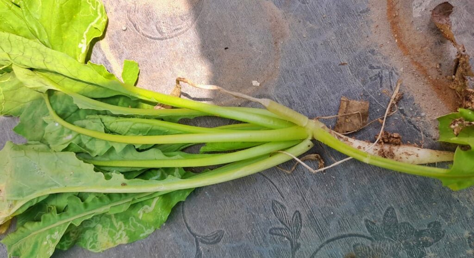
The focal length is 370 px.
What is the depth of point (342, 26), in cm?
28.1
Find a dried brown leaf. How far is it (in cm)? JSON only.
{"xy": [352, 115], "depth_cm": 27.2}
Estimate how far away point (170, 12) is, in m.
0.303
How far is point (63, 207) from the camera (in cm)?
27.1
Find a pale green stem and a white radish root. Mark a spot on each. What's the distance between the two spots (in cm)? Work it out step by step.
Pale green stem: pixel (188, 137), depth: about 25.9 cm
White radish root: pixel (399, 152), depth: about 25.7 cm
Offset across the image: about 14.6 cm
Depth offset = 25.9 - 25.7 = 0.2 cm
Straight-line distance = sqrt(offset across the image^2 + depth offset^2) = sqrt(14.6^2 + 0.2^2) = 14.6 cm
